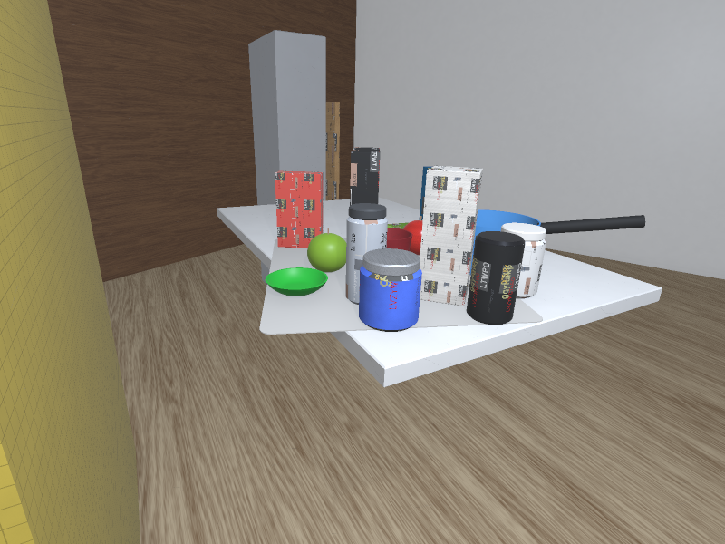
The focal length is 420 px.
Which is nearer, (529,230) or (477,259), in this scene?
(477,259)

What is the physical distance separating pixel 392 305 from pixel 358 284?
0.318 feet

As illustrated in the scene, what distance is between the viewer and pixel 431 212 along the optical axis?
616mm

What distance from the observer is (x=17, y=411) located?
349 millimetres

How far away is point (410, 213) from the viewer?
1304 millimetres

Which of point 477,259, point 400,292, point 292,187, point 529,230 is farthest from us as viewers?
point 292,187

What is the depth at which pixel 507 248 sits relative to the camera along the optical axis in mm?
547

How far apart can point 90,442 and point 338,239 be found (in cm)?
50.6

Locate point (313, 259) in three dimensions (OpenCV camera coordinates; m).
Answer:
(-0.088, -0.022, 0.745)

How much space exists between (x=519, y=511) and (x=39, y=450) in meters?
1.273

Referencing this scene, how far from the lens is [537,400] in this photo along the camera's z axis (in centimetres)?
175.0

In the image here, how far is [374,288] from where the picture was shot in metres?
0.541

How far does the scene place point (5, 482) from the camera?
315 mm

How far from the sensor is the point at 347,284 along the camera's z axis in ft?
2.098

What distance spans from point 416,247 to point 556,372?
1.456 m

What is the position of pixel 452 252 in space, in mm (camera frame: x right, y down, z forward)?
(135, -29, 625)

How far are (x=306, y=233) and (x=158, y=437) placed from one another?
3.535 feet

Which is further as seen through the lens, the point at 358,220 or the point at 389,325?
the point at 358,220

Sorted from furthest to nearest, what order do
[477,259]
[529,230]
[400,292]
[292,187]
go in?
[292,187]
[529,230]
[477,259]
[400,292]

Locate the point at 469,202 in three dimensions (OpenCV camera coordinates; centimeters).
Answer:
(15.3, -9.9, 59.4)

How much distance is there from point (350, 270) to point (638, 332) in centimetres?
237.7

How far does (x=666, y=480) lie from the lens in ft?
4.495

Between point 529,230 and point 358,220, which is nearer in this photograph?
point 358,220
